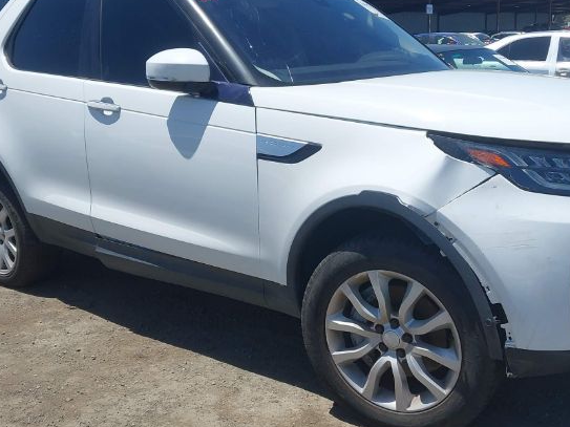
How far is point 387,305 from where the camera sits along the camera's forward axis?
9.42 ft

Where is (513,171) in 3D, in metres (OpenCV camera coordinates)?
(0.84, -0.15, 2.54)

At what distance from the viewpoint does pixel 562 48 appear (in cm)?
1155

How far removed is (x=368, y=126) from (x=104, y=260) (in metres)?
1.97

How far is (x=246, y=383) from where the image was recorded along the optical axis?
3.60 m

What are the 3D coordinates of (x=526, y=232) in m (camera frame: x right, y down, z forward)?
(0.86, 0.07, 2.46)

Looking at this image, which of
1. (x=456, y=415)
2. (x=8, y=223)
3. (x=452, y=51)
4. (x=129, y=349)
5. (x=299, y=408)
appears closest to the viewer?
(x=456, y=415)

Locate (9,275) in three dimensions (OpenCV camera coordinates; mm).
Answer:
(-1876, 423, 4969)

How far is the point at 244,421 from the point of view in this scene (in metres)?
3.24

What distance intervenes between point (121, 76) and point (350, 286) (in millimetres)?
1809

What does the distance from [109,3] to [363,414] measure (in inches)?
104

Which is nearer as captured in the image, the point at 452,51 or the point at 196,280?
the point at 196,280

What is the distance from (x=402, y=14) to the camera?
147ft

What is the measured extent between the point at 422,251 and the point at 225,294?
1155 mm

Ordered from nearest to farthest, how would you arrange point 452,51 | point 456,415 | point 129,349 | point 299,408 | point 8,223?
1. point 456,415
2. point 299,408
3. point 129,349
4. point 8,223
5. point 452,51

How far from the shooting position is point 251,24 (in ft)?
11.8

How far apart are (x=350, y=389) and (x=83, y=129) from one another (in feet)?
6.80

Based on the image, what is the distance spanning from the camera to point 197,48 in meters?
3.52

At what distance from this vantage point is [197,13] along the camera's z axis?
3536 millimetres

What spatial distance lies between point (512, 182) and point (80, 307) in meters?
3.18

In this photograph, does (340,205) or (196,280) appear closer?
(340,205)

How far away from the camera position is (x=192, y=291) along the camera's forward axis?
4.89 meters

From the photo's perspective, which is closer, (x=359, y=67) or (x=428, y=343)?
(x=428, y=343)
